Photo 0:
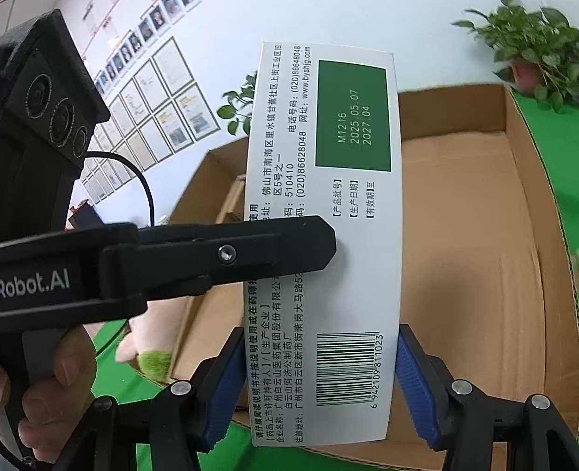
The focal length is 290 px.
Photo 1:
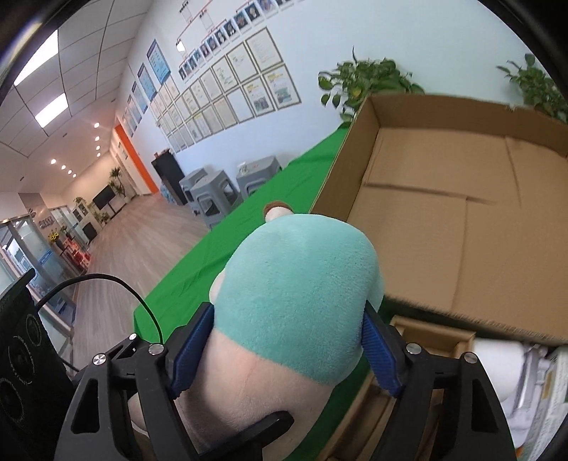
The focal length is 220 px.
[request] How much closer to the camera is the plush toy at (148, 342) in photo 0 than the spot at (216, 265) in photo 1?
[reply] 157 mm
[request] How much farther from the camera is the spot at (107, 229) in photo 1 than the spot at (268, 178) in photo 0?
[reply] 4810 mm
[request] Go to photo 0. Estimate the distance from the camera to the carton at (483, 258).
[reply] 214 mm
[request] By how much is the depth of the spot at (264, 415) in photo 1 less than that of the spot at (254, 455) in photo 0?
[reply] 143 mm
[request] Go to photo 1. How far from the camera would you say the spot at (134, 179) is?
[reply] 5021 mm
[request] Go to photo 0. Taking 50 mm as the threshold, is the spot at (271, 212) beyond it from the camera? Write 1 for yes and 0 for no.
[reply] 1
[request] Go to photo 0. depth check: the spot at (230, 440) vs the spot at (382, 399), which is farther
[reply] the spot at (230, 440)
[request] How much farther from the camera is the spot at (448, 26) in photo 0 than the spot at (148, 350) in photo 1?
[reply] 654 mm
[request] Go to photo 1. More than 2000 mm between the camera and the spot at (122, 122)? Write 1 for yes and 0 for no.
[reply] 1
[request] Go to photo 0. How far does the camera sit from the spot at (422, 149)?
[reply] 320 mm
